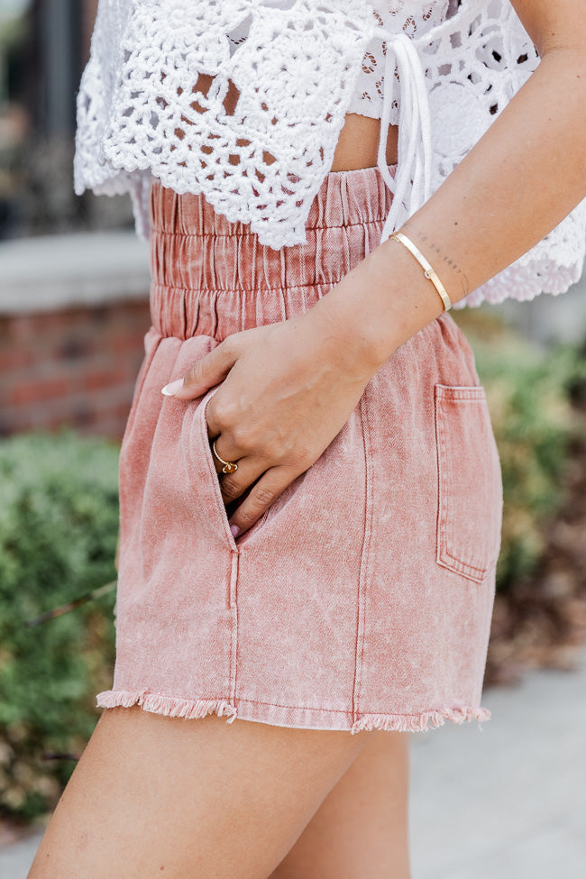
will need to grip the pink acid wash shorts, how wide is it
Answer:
roughly 35 centimetres
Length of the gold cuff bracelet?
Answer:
roughly 6 centimetres
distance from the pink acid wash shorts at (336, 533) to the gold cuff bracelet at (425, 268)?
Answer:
roughly 18 centimetres
